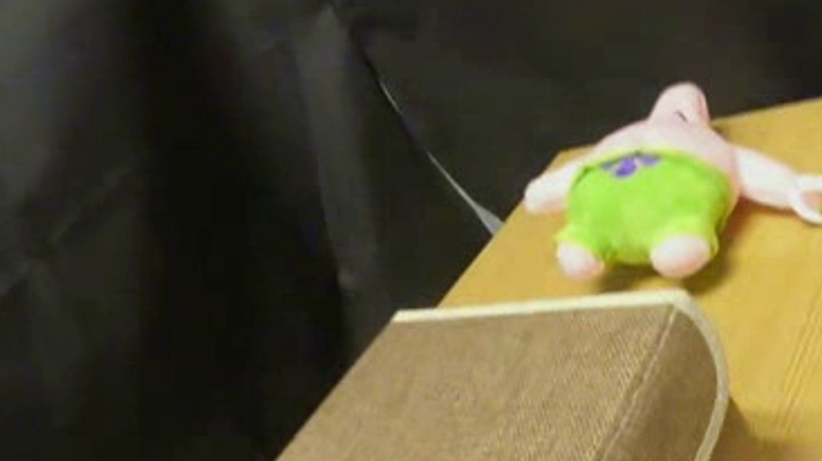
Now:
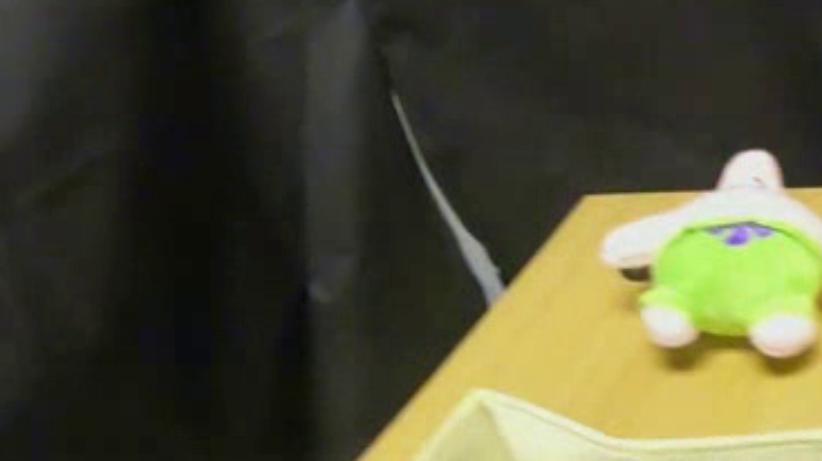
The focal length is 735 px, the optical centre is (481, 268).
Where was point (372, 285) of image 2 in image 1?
[388, 263]
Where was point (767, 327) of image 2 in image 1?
[662, 250]
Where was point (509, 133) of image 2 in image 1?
[494, 104]
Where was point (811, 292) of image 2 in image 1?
[708, 211]
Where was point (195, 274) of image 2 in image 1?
[226, 274]
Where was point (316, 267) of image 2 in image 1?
[340, 255]
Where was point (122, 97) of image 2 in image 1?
[132, 130]
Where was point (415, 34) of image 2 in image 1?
[391, 30]
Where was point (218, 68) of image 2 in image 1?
[216, 90]
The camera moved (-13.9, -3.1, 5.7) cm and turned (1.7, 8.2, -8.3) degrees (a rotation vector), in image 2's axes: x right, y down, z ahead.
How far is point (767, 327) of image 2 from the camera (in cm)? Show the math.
Same point in image 1: (662, 250)
Lens distortion: too large to triangulate
Depth by eye ~ 46.4 cm
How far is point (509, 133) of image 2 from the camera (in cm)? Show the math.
Same point in image 1: (494, 104)
Lens distortion: too large to triangulate
Depth by eye ~ 104.6 cm
